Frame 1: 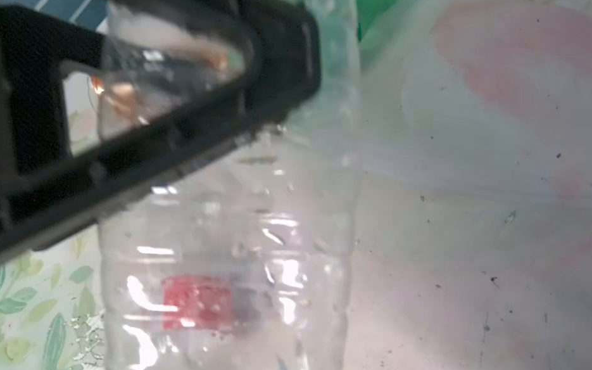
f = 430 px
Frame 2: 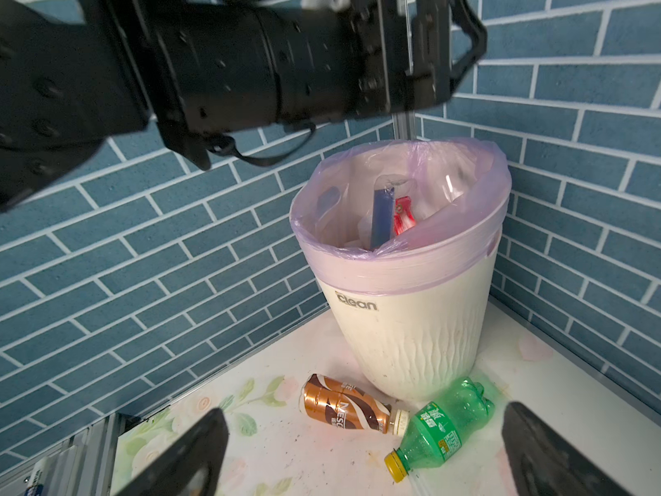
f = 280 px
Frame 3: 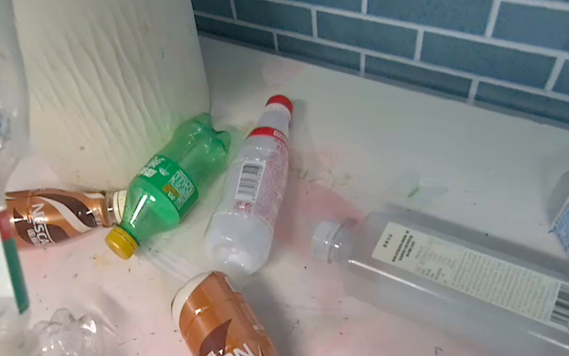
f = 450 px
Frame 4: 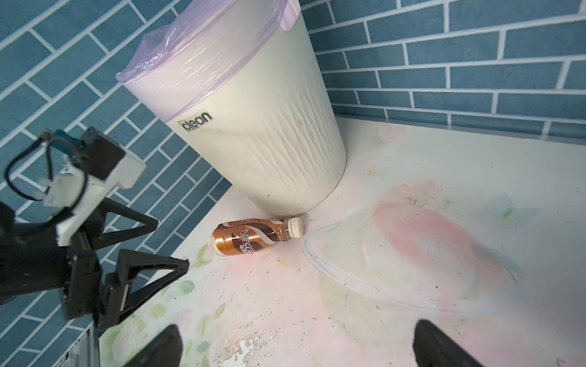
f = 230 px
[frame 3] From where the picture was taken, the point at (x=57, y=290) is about 42.7 cm away.
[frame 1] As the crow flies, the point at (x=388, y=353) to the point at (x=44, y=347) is 28.3 cm.
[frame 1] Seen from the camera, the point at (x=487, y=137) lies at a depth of 30.7 cm.
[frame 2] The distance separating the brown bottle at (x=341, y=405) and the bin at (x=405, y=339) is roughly 15.9 cm.
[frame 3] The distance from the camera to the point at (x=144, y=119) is 45.3 cm.
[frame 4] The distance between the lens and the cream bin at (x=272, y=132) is 32.7 cm.
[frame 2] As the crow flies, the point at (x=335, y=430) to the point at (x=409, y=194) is 38.0 cm.
